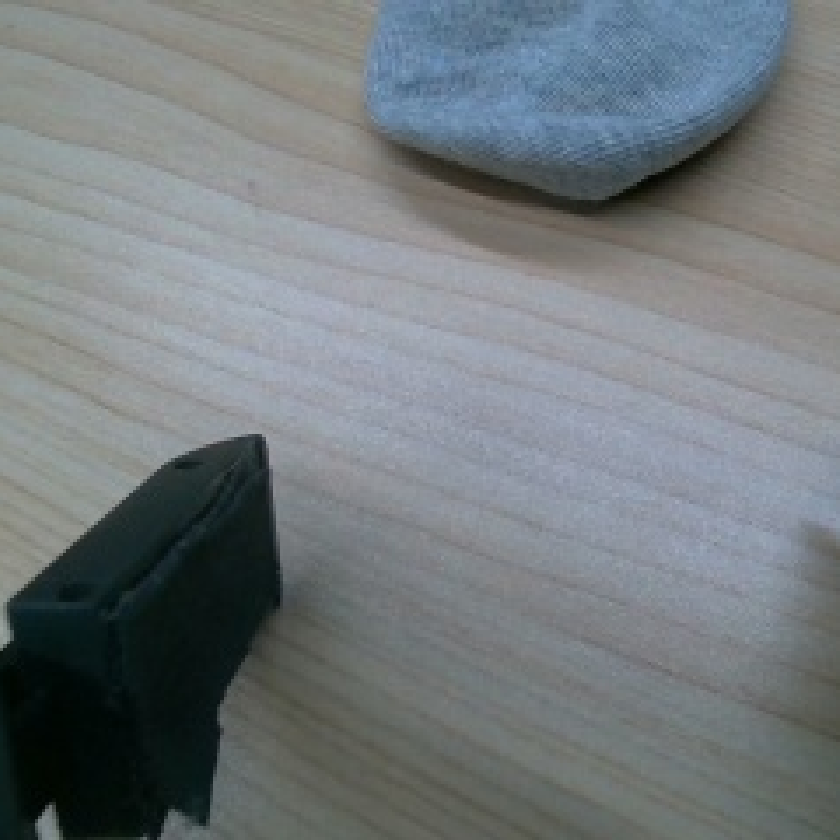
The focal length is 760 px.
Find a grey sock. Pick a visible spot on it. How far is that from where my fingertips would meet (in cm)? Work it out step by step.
Where the fingertips would meet: pixel (573, 463), depth ≈ 11.2 cm
Grey sock: pixel (579, 82), depth ≈ 13.6 cm
Ahead = object depth - fingertip depth = 13.6 - 11.2 = 2.4 cm
Right of the fingertips ≈ 0.3 cm
Down from the fingertips ≈ -6.7 cm
Distance = √(ahead² + right² + down²) = √(2.4² + 0.3² + (-6.7)²) = 7.1 cm
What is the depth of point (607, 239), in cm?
13.1
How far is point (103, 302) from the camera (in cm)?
12.5
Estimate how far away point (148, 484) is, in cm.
7.5
